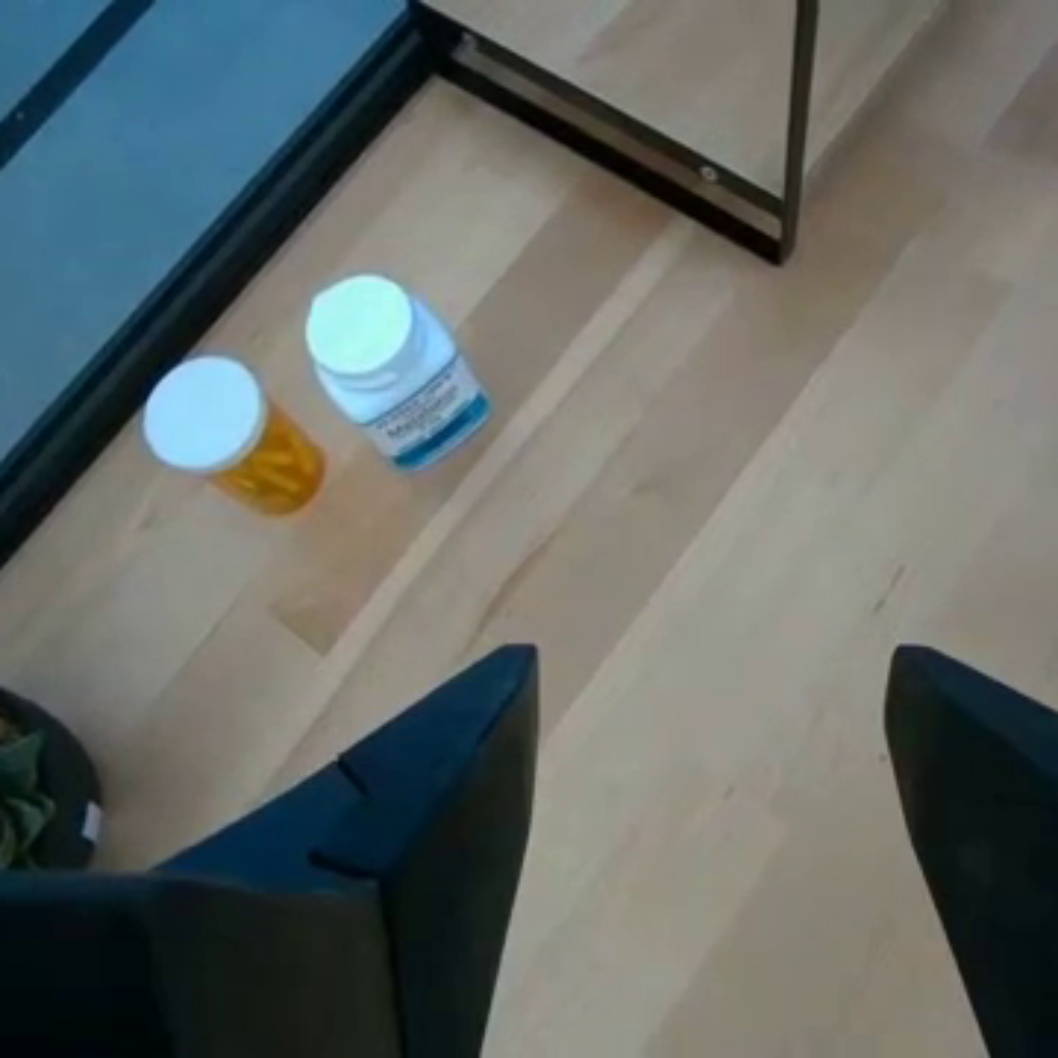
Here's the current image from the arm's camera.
Is the white cap at [201, 424] more than 31 mm wide, edge to edge? Write 1 for yes and 0 for no. 1
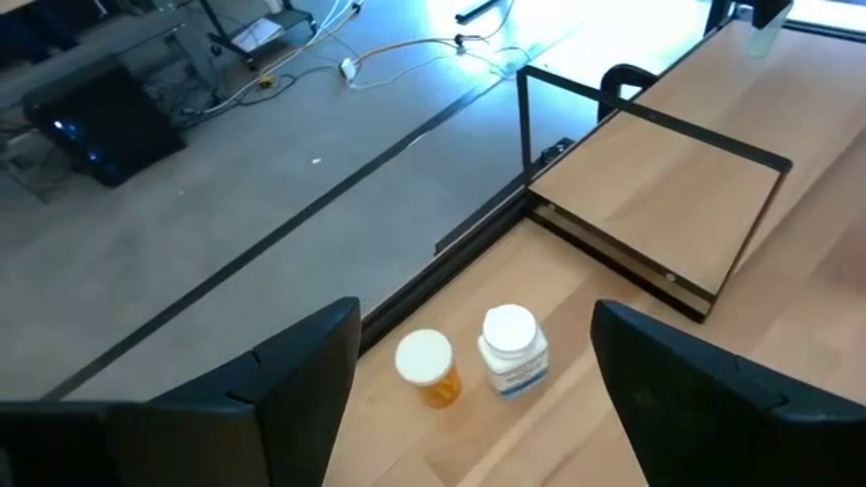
Is the white bottle at [512, 342] more than 26 mm wide, edge to edge? Write 1 for yes and 0 for no. 1
